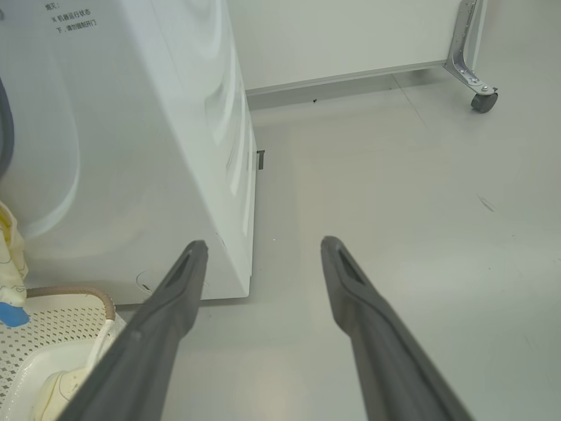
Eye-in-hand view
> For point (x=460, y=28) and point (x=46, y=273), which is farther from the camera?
Point (x=460, y=28)
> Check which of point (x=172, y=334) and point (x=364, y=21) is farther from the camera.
Point (x=364, y=21)
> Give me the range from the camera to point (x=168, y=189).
0.281 metres
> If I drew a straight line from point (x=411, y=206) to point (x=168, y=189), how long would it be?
0.491 metres
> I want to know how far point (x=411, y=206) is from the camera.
0.597 metres
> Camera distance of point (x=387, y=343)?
0.069 metres
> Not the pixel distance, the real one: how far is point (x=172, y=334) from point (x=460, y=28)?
1.011 metres
